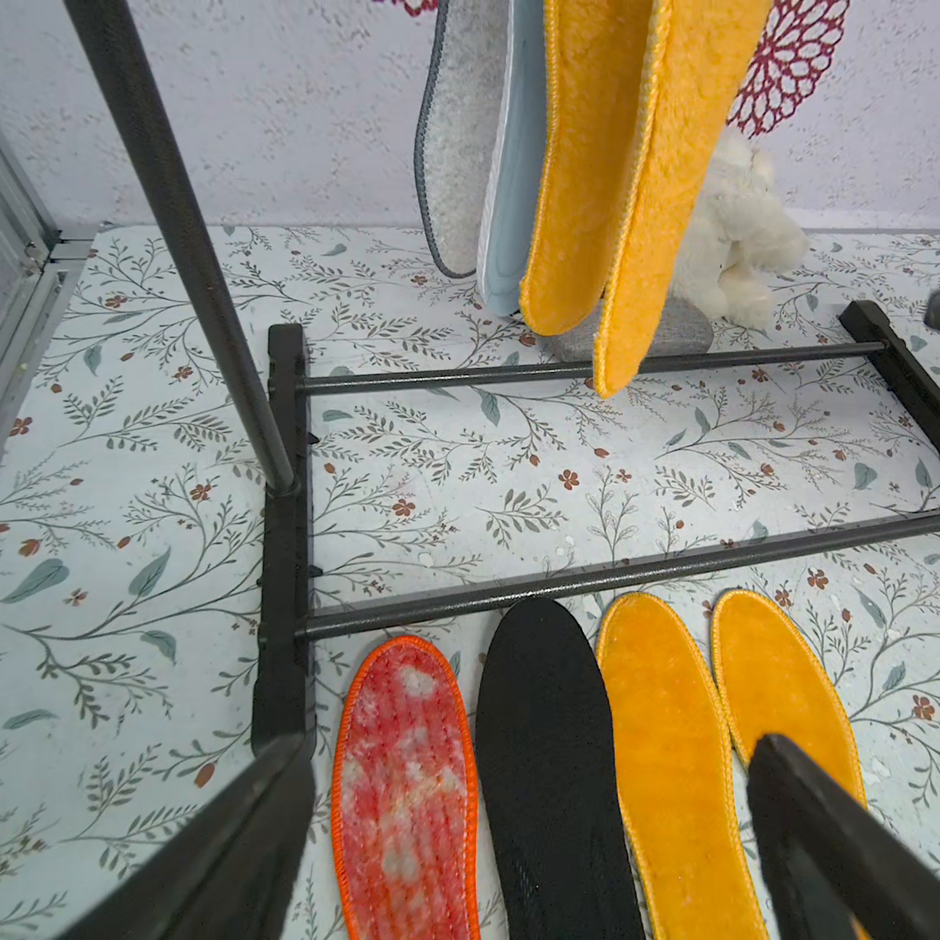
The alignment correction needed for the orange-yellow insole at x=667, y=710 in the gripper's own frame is 72 millimeters right and 172 millimeters down.
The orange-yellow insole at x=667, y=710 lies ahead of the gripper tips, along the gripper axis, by 152 millimeters.
